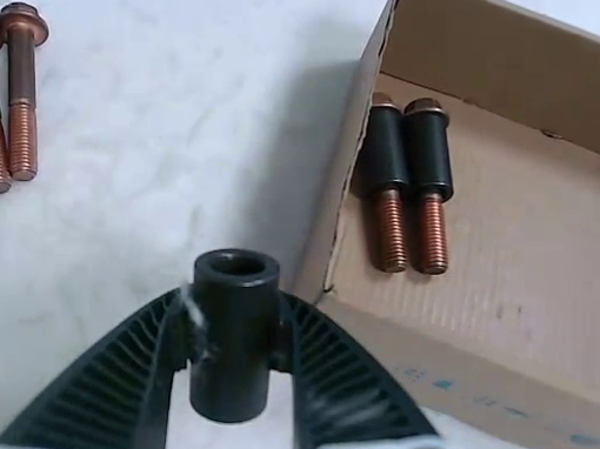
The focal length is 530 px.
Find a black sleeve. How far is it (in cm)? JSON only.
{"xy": [234, 346], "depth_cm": 11.9}
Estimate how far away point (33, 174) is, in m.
0.192
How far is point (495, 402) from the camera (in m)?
0.167
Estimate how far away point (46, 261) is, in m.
0.183
